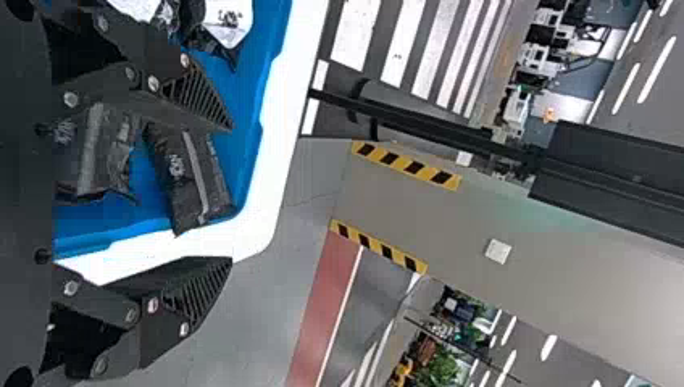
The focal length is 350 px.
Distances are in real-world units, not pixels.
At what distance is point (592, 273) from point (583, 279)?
5.4 cm

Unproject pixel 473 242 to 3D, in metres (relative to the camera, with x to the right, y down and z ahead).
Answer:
(0.704, 0.281, 1.943)

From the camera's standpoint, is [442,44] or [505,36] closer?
[442,44]

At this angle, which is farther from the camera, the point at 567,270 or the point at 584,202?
the point at 567,270

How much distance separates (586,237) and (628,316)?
1.319 ft

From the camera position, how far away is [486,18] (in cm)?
400.1

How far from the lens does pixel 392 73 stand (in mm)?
2584

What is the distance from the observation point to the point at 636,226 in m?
1.317

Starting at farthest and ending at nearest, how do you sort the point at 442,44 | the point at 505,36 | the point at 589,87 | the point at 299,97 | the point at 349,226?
the point at 589,87, the point at 505,36, the point at 442,44, the point at 349,226, the point at 299,97

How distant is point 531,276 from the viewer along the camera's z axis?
5.962 feet

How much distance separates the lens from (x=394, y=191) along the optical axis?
2.146m

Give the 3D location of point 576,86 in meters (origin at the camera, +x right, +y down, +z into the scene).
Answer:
(4.248, -1.961, 6.415)

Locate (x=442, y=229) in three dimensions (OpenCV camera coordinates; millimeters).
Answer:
(553, 217, 2018)

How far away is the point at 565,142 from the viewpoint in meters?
1.372

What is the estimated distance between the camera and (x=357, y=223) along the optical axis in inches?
89.04

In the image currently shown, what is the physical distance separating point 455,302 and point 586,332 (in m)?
4.586

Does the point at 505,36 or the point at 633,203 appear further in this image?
the point at 505,36

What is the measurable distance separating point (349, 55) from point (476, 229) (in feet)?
4.025

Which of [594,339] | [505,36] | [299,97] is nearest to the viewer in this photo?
[299,97]

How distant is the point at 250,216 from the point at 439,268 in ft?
5.494

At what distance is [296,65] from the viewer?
53.4cm

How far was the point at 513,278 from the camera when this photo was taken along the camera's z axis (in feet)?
6.081

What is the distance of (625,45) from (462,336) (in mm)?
5824
